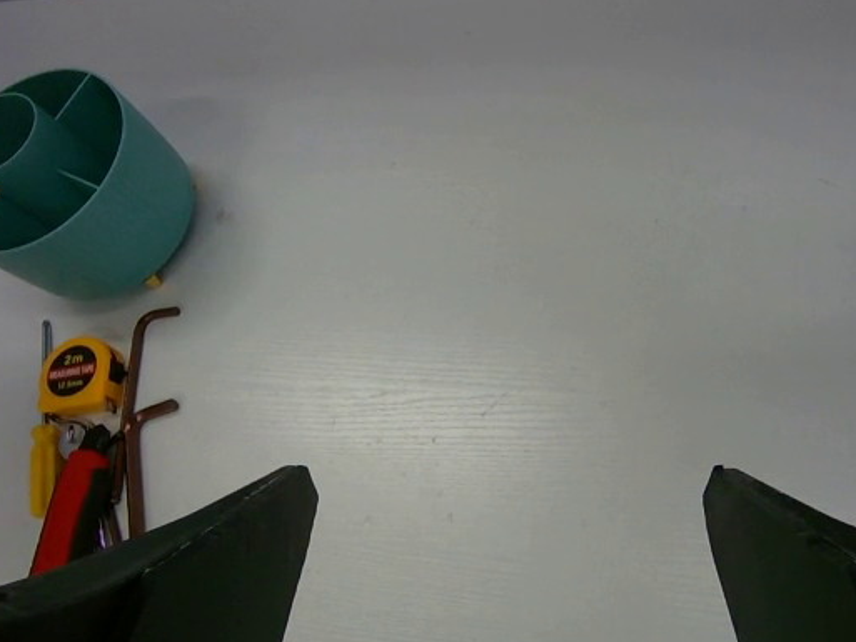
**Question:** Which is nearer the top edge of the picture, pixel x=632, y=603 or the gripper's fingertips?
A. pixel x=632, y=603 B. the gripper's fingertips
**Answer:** B

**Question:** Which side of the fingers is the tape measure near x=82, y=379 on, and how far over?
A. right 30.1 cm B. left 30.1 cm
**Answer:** B

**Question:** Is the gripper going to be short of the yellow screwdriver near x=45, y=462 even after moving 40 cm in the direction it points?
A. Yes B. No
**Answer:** B

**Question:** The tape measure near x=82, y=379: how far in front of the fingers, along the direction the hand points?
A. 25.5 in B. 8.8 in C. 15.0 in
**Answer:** B

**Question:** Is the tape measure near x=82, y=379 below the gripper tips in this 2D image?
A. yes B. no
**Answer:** B

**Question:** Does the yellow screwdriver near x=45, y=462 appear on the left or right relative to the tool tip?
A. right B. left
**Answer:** B

